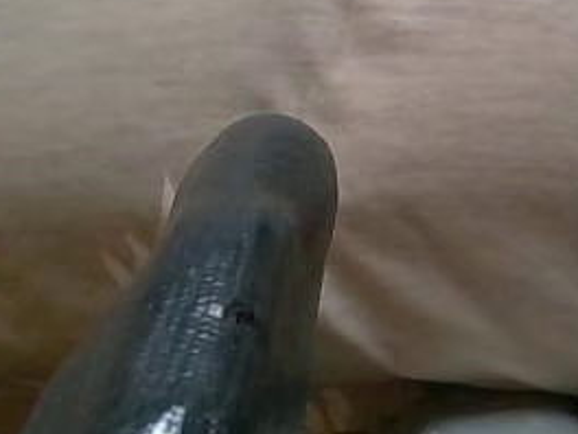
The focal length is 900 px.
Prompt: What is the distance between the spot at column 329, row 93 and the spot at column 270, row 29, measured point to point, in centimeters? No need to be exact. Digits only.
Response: 3

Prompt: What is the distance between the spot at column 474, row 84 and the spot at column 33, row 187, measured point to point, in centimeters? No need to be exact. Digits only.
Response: 13

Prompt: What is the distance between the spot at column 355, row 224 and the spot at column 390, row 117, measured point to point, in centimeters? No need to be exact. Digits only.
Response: 3

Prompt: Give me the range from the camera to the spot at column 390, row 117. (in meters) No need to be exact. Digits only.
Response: 0.25

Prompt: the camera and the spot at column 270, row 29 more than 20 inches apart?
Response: No

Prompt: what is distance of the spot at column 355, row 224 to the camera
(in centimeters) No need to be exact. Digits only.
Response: 25

